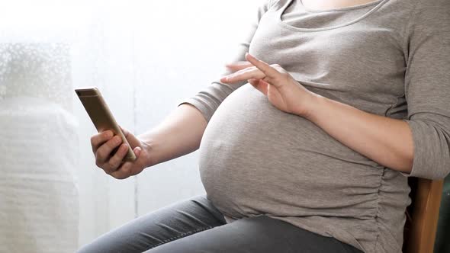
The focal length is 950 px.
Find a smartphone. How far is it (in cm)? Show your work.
Pixel: (101, 115)
Edge pixels: (81, 88), (134, 160)
Span in pixels = √((134 − 81)² + (160 − 88)²) = 89 px
True span ≈ 14.0 cm
Distance = focal length × true span / span in pixels = 950 × 14.0 / 89 = 149.4 cm
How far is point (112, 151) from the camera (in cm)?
156.9
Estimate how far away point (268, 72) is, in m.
1.414
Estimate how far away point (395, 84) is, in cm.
147.3
